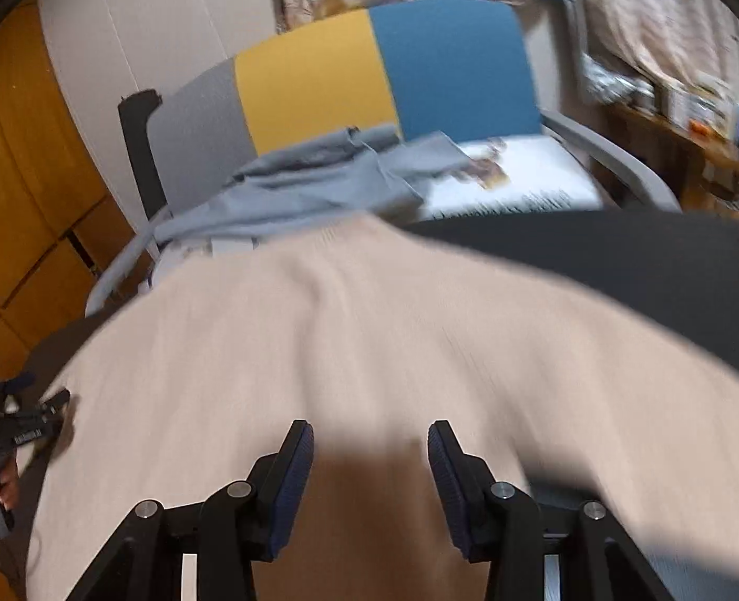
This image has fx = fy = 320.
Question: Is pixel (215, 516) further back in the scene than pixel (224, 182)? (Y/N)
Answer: N

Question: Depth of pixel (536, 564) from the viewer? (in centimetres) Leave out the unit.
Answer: 4

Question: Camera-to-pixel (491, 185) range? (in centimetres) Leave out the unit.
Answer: 54

